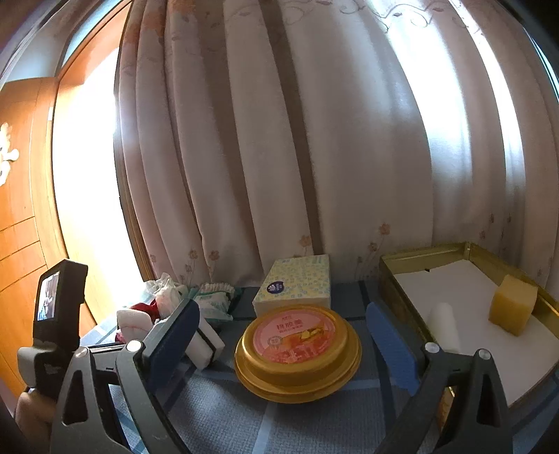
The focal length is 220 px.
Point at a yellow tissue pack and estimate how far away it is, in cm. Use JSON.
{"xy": [297, 283], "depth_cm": 26.8}
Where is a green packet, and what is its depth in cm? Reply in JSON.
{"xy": [217, 300], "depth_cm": 28.4}
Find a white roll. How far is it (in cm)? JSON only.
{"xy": [444, 321], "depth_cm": 16.4}
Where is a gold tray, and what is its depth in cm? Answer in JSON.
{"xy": [465, 251], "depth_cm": 28.5}
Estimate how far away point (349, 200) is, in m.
0.312
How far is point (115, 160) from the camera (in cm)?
41.2
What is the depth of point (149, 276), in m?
0.492
